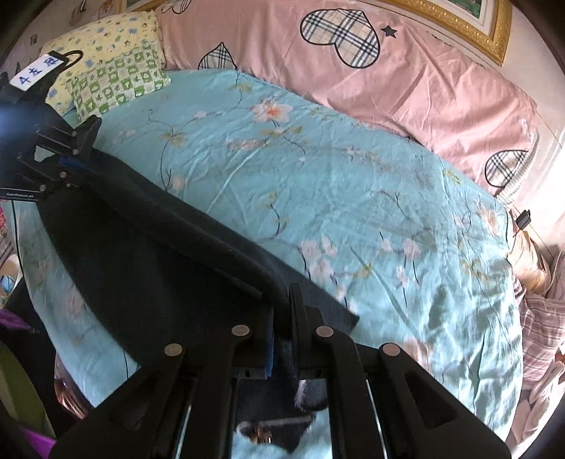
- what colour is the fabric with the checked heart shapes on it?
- it's pink.
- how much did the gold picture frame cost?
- can't tell from the photo
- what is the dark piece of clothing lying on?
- a bed with a floral sheet
- Compute the depth of pixel [153, 224] in camera coordinates.
- 0.137 metres
